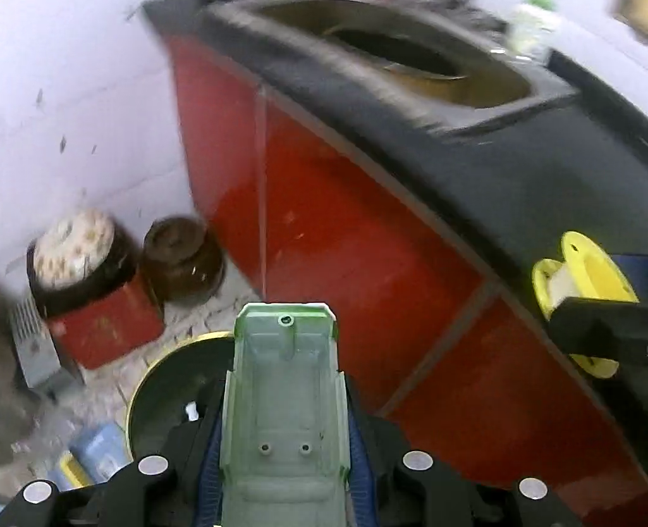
Operator: Estimate, in the real 3D scene, the distance from the green plastic shell @ <284, 441> to point <471, 4>.
Robot: 82.2 cm
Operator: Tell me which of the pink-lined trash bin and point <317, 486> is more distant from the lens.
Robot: I'd need a view that shows the pink-lined trash bin, and this one doesn't.
Operator: distance between the counter @ <595, 181> and point <588, 157>?
Robot: 5.2 cm
Operator: Give me the range from the camera to point <389, 384>.
Robot: 60.4 cm
Operator: depth from camera for point <54, 31>
Robot: 52.1 cm
